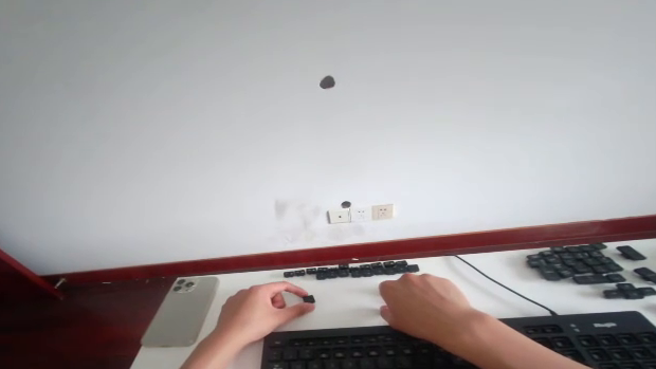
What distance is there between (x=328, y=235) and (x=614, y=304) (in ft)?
3.65

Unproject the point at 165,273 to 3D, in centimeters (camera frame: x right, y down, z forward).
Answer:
(-92.9, 64.5, 169.8)

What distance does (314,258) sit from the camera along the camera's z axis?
1533 mm

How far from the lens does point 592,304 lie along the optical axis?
385 millimetres

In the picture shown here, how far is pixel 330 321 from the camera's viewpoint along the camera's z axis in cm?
38.1

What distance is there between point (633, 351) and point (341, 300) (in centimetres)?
31.4

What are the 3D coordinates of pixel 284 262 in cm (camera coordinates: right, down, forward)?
(-21.9, 51.2, 159.2)

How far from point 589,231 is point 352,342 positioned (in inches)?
61.35

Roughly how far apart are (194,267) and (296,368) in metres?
1.60

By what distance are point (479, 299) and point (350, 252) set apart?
3.676 feet

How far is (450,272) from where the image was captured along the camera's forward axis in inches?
18.26

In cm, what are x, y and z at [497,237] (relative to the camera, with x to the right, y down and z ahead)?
(68.6, 28.8, 136.8)

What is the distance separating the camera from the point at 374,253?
150.8 centimetres

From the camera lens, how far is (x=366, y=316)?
388 mm

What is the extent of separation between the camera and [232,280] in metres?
0.51

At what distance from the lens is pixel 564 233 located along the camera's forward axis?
1.35 metres

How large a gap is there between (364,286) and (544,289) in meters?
0.23

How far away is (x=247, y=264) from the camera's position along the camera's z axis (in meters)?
1.62
